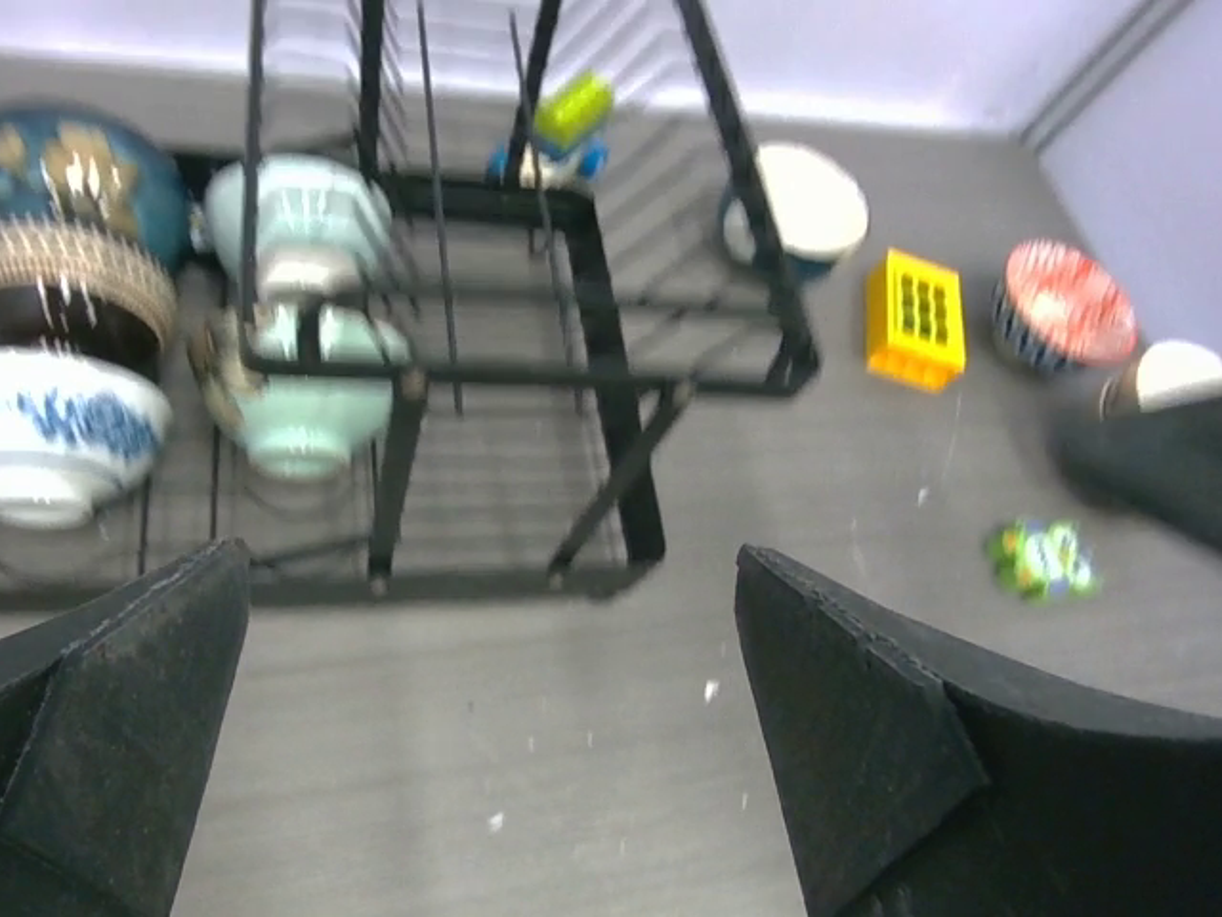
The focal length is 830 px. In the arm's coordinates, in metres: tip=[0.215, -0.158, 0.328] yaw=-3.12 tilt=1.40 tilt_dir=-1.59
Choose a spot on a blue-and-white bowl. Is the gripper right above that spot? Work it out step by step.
Blue-and-white bowl: at (41, 425)
Spot straight below the gripper: (358, 802)
Gap right in the picture ~ -0.161 m
Gap up in the picture ~ 0.140 m
Picture right, in the arm's axes = (cos(yaw), sin(yaw)) = (cos(-3.12), sin(-3.12)) = (-1.000, -0.022)
Picture up, in the arm's axes = (-sin(yaw), cos(yaw)) = (0.022, -1.000)
Move = gap right * picture right + gap up * picture up = -0.161 * (-1.000, -0.022) + 0.140 * (0.022, -1.000) = (0.164, -0.136) m
Goal = tip + move = (0.215, -0.158) + (0.164, -0.136) = (0.379, -0.294) m
Length of the move = sqrt(0.164**2 + (-0.136)**2) = 0.213 m
Lined up (within 0.02 m)? 0.213 >= 0.02, so no
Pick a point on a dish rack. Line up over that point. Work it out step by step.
Dish rack: at (495, 495)
Spot straight below the gripper: (358, 802)
Gap right in the picture ~ 0.070 m
Gap up in the picture ~ 0.182 m
Picture right, in the arm's axes = (cos(yaw), sin(yaw)) = (cos(-3.12), sin(-3.12)) = (-1.000, -0.022)
Picture up, in the arm's axes = (-sin(yaw), cos(yaw)) = (0.022, -1.000)
Move = gap right * picture right + gap up * picture up = 0.070 * (-1.000, -0.022) + 0.182 * (0.022, -1.000) = (-0.066, -0.184) m
Goal = tip + move = (0.215, -0.158) + (-0.066, -0.184) = (0.149, -0.342) m
Length of the move = sqrt((-0.066)**2 + (-0.184)**2) = 0.195 m
Already lined up (within 0.02 m)? 0.195 >= 0.02, so no
